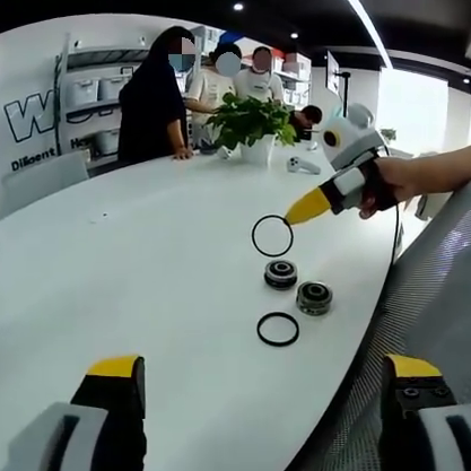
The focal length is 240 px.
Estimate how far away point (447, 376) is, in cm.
11.9
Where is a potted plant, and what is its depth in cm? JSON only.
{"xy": [254, 124], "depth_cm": 80.4}
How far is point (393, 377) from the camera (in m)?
0.082
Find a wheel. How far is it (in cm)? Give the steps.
Pixel: (281, 275)
Edges: (264, 275), (297, 275)
Span in pixels = 297 − 264 = 33 px
Actual span ≈ 4.1 cm
Depth = focal length × actual span / span in pixels = 240 × 4.1 / 33 = 29.8 cm
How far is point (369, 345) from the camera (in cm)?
23.7
